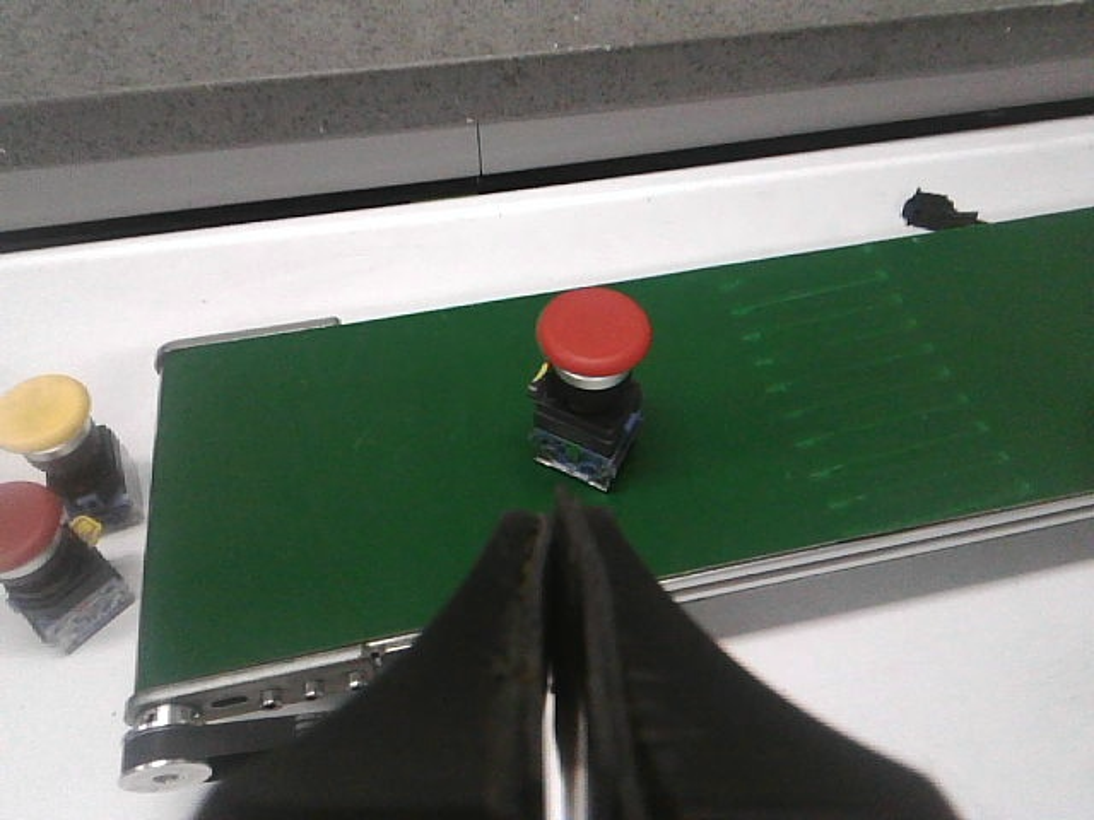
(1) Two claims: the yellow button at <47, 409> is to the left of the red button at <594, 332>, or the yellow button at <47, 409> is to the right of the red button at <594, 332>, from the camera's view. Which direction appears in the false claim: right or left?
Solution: Right.
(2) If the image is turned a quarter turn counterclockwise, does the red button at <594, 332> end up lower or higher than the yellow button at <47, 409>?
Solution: Higher.
